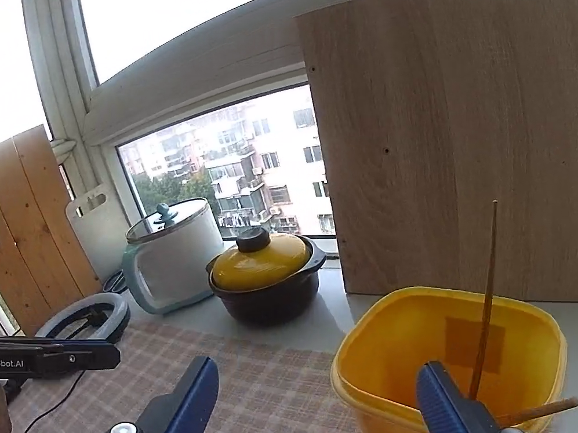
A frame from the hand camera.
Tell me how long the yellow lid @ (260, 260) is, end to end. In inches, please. Approx. 5.6 in.
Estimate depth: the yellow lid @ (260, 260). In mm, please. Approx. 486 mm.
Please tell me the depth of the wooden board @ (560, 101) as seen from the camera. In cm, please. Approx. 29.9 cm.
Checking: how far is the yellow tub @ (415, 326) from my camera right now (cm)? Approx. 27.8 cm.
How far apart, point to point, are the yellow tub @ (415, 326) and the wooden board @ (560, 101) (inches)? Approx. 12.1 in.
